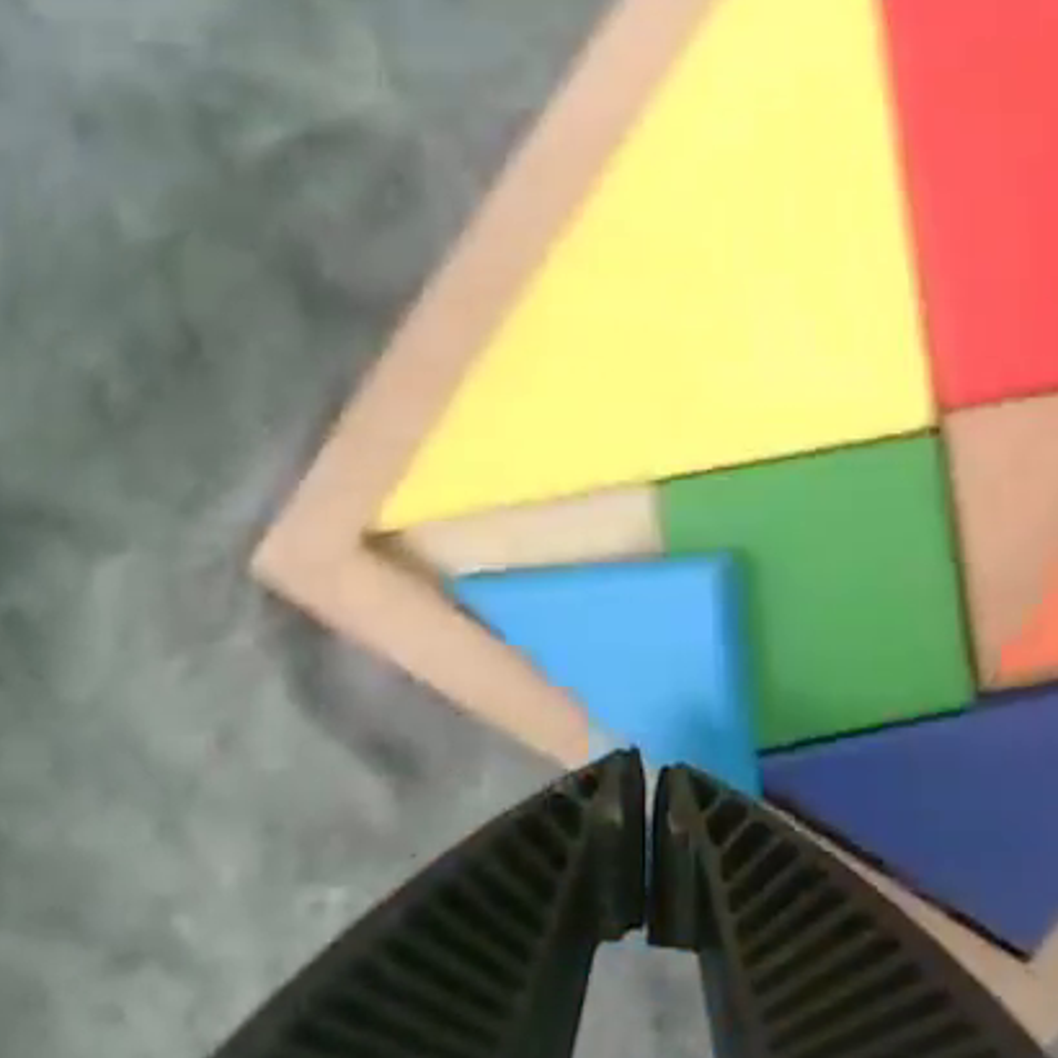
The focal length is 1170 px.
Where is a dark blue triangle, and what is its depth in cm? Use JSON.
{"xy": [1025, 785], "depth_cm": 16.0}
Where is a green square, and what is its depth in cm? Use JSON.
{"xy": [829, 579], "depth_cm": 15.4}
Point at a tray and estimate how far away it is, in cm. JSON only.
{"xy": [437, 372], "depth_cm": 14.6}
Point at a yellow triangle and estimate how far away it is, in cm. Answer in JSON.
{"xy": [713, 269], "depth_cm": 14.7}
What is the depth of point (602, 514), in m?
0.151
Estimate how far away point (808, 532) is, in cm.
15.3
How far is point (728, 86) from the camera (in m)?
0.145
